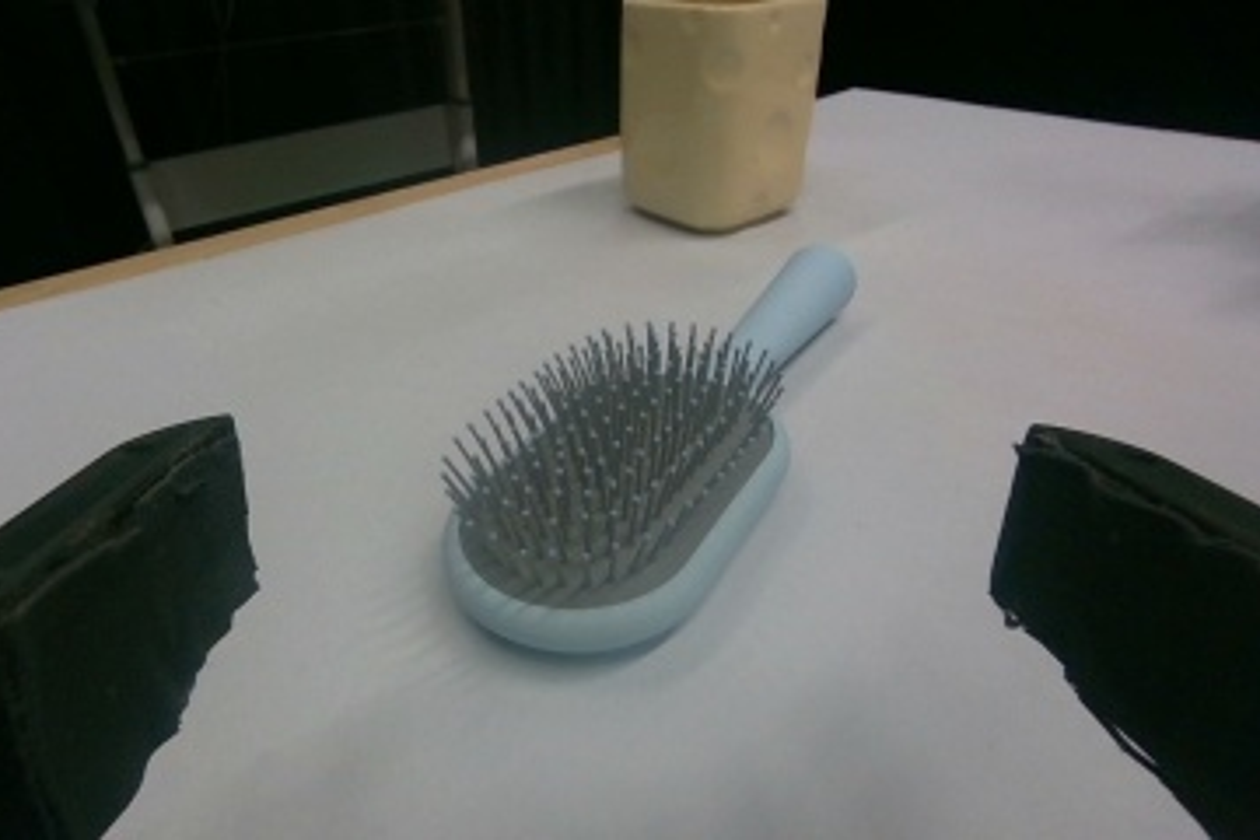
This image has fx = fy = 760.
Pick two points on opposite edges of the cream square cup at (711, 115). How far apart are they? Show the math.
Actual span ≈ 10.0 cm
Opposite edges: (621, 115), (810, 115)
Apparent span = 810 - 621 = 189 px
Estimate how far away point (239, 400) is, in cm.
29.5
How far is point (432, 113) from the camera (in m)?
1.888
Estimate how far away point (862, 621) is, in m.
0.191
